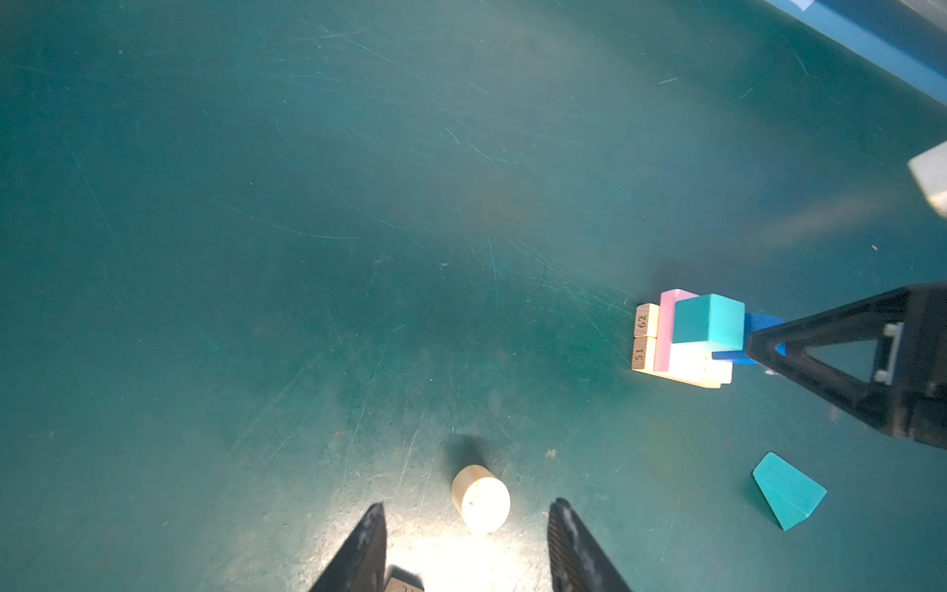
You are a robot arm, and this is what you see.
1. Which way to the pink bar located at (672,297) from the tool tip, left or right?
right
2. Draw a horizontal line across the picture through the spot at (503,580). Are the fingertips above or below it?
above
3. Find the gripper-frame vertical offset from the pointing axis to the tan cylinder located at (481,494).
8.5cm down
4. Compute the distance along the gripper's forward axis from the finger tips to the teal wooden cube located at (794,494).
~11.8cm
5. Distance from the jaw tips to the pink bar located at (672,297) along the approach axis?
~16.9cm
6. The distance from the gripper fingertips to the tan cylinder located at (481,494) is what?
~11.1cm
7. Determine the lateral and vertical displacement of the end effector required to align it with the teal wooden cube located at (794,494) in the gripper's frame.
27.0cm right; 15.1cm down
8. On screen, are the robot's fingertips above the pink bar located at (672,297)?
no
